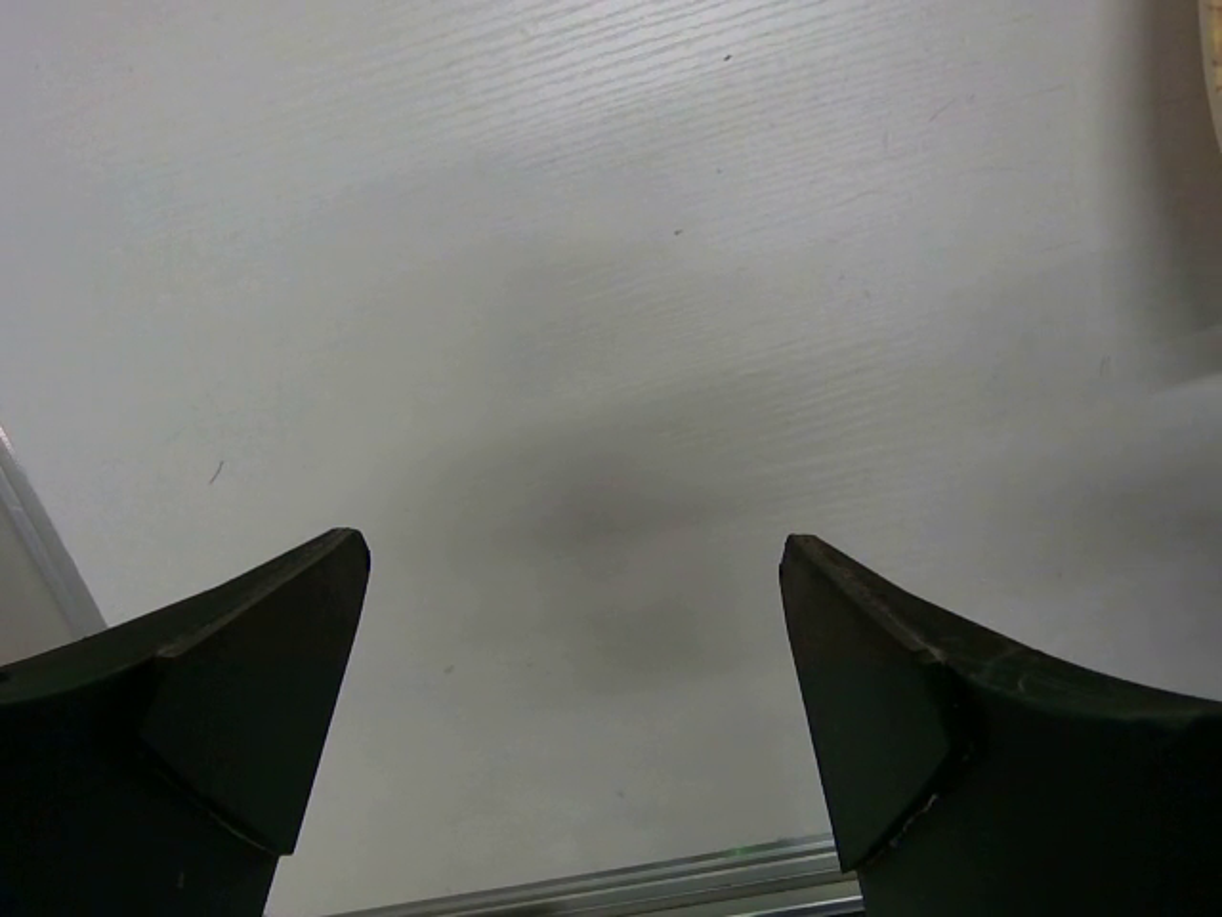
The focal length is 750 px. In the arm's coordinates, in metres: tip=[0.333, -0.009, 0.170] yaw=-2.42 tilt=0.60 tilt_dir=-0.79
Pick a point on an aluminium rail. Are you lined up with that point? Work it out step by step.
Aluminium rail: pixel (611, 883)
Spot straight below the gripper: (602, 395)
Offset right in the image ≈ 0.005 m
Offset up in the image ≈ -0.256 m
Image right, in the arm's axes = (cos(yaw), sin(yaw)) = (cos(-2.42), sin(-2.42)) = (-0.751, -0.661)
Image up, in the arm's axes = (-sin(yaw), cos(yaw)) = (0.661, -0.751)
Move = offset right · image right + offset up · image up = 0.005 · (-0.751, -0.661) + (-0.256) · (0.661, -0.751) = (-0.173, 0.189) m
New position = tip + move = (0.333, -0.009) + (-0.173, 0.189) = (0.160, 0.180) m
Distance to move = √((-0.173)² + 0.189²) = 0.256 m
Lined up (within 0.02 m)? 0.256 ≥ 0.02, so no
